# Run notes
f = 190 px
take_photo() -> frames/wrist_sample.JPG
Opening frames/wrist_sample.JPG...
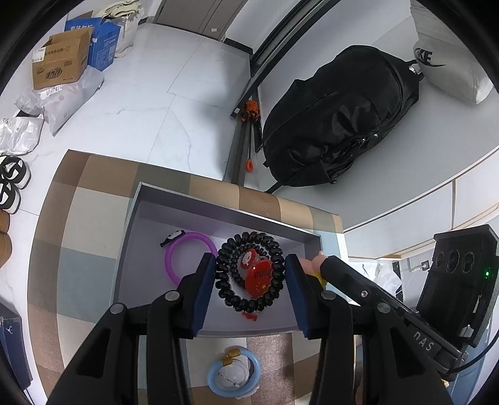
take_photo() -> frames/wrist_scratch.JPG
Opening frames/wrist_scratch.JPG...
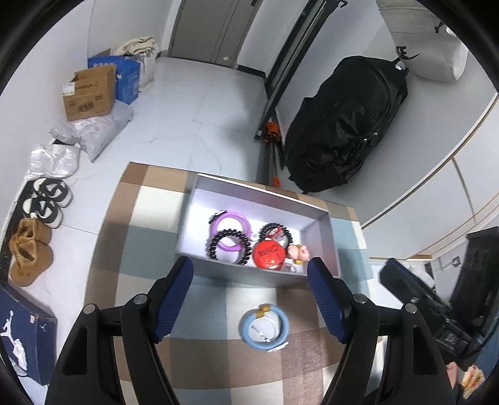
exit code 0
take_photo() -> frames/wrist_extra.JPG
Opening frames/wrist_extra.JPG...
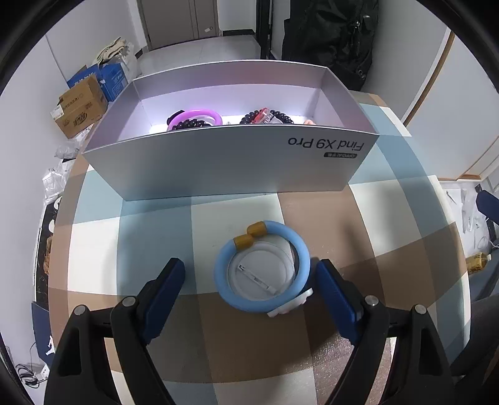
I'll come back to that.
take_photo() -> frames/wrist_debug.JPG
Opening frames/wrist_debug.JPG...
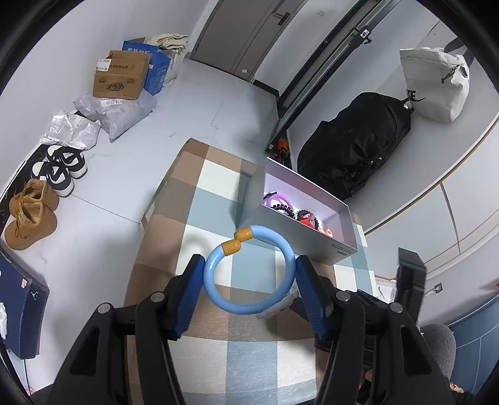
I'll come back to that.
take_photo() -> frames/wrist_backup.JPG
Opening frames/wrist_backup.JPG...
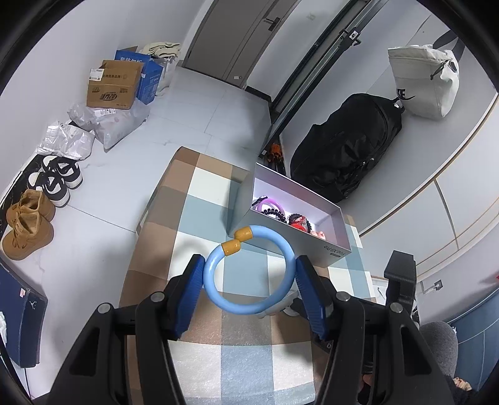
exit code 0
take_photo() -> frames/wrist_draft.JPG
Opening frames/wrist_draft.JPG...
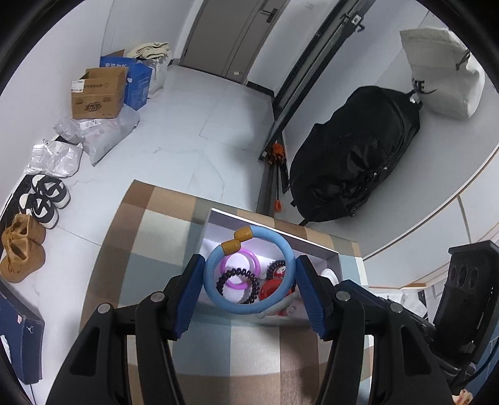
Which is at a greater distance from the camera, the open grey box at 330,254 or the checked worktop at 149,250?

open grey box

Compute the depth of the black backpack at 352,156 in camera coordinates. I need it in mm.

390

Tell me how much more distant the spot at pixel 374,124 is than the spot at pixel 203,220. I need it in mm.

86

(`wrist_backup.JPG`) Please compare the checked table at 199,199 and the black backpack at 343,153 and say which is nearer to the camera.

checked table

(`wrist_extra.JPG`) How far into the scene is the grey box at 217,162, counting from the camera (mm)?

106

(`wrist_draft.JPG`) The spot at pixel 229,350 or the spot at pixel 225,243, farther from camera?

spot at pixel 229,350

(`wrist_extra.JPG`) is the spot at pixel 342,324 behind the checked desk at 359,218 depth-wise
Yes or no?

No

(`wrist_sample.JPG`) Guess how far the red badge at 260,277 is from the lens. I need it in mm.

187

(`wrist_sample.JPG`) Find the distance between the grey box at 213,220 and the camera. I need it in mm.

169

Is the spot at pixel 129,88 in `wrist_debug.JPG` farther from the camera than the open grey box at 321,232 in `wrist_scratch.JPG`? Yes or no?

Yes

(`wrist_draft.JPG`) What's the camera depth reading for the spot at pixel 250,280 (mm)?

211

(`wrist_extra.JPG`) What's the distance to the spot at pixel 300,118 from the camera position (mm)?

176

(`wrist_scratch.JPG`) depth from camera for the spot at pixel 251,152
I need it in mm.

1035

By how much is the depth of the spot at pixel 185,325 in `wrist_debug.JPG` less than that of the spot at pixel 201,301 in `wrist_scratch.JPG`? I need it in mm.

124

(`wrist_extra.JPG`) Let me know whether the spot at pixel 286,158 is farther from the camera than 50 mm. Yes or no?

Yes

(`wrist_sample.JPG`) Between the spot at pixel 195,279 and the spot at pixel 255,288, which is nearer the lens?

spot at pixel 195,279

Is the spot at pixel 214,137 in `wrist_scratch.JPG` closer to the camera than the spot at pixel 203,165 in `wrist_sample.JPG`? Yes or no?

No

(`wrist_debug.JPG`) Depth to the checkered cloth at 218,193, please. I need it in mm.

272

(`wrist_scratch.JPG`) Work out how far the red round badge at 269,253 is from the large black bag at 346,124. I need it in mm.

353

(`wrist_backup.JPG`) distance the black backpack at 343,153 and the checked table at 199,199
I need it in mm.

448

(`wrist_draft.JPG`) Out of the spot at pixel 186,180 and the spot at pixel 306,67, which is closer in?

spot at pixel 186,180

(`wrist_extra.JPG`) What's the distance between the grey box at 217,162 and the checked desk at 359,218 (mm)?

111

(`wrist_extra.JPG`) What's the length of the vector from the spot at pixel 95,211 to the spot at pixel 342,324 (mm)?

199

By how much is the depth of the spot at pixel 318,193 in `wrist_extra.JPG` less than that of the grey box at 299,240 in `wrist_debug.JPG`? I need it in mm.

113

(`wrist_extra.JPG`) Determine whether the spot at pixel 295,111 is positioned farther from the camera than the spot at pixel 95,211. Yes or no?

Yes

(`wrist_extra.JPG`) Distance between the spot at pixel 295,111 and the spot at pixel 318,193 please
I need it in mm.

95

